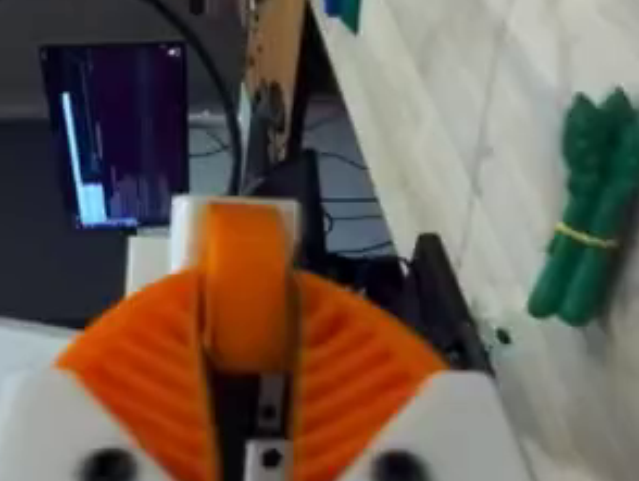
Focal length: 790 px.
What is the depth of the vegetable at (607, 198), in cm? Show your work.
True span ≈ 9.2 cm
Edge pixels: (582, 325), (627, 97)
Span in the image = sqrt((627 - 582)^2 + (325 - 97)^2) = 232 px
Depth = focal length * true span / span in the image = 790 * 9.2 / 232 = 31.3 cm
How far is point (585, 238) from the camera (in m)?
0.309
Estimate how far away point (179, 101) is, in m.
2.208
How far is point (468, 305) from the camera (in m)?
0.471
